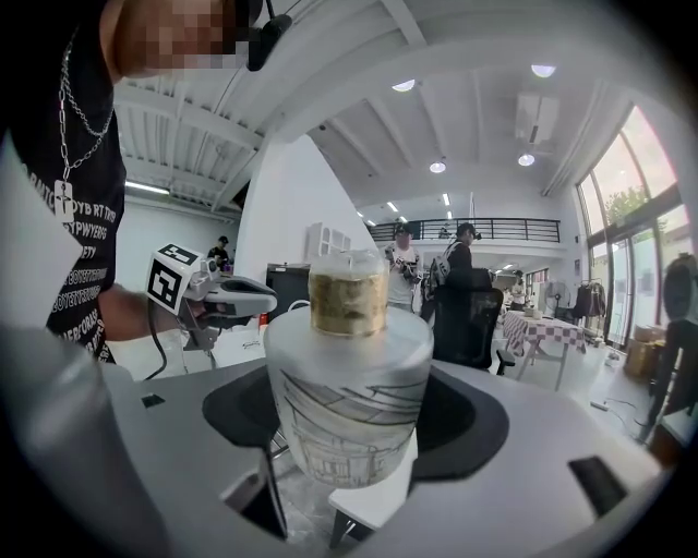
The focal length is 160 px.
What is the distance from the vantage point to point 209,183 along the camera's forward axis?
239.1cm

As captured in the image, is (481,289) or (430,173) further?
(430,173)

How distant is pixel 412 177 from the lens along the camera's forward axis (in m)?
5.758

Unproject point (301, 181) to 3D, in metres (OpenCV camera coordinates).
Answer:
(-0.855, -1.660, 2.579)

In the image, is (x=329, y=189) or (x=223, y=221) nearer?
(x=329, y=189)

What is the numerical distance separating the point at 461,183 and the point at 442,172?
33.08 inches

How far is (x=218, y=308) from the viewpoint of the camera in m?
0.193

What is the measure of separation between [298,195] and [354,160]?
496.5 cm

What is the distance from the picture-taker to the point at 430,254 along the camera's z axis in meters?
5.735

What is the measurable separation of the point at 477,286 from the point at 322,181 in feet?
10.318

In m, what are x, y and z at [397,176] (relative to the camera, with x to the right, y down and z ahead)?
(1.933, -4.169, 6.077)

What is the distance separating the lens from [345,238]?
10.931 feet

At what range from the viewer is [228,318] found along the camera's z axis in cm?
21.4

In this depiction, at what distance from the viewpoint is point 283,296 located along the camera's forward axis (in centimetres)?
134.3

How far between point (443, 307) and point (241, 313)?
1.322 metres

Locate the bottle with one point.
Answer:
(346, 381)

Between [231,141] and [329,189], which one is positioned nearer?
[231,141]

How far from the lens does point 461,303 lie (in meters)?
1.093
